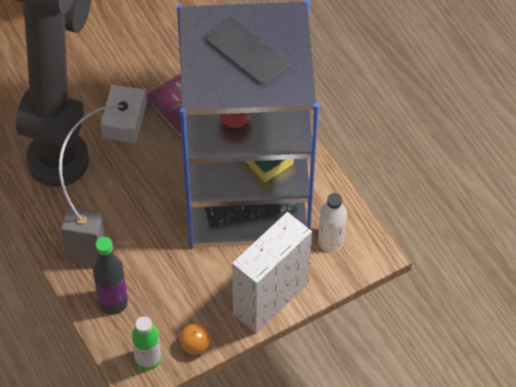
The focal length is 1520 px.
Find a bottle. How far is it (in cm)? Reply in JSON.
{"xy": [332, 223], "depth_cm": 305.0}
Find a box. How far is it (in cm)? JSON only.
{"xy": [271, 272], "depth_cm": 289.4}
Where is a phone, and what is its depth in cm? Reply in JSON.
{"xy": [247, 51], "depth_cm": 280.0}
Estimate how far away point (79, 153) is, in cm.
323.3
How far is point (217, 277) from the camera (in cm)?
311.2
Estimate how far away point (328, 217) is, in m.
3.044
